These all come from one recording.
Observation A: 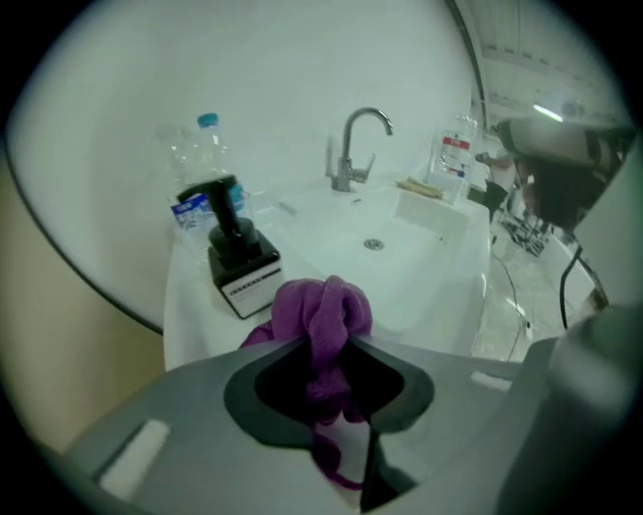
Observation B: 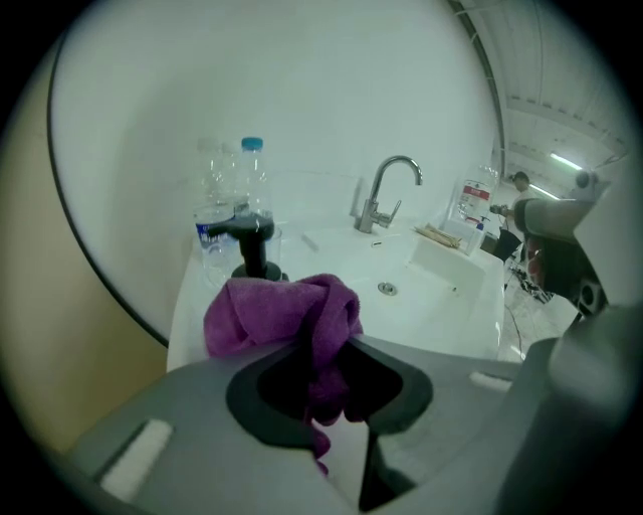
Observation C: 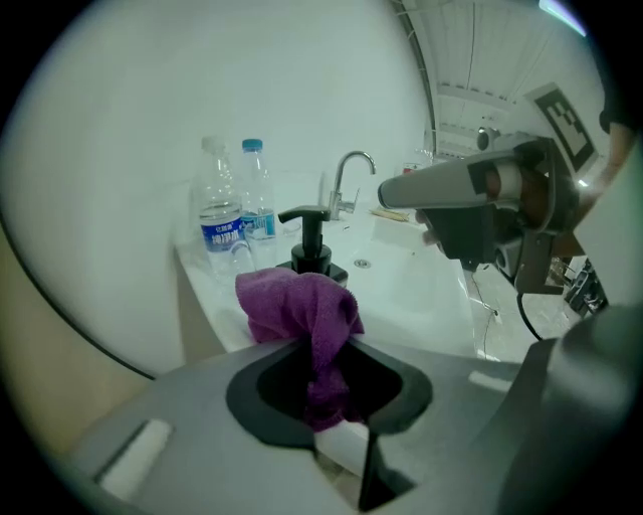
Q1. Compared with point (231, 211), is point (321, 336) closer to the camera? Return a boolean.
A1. True

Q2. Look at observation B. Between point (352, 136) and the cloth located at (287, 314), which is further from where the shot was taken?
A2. Point (352, 136).

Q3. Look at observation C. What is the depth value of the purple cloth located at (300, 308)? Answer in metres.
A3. 0.100 m.

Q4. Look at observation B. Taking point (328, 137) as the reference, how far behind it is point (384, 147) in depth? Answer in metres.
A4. 0.099 m.

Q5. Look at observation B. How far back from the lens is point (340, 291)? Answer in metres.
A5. 0.100 m.

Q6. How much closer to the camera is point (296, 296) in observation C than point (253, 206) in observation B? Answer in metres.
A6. 0.126 m.

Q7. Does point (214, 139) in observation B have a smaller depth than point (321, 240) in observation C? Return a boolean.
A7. False

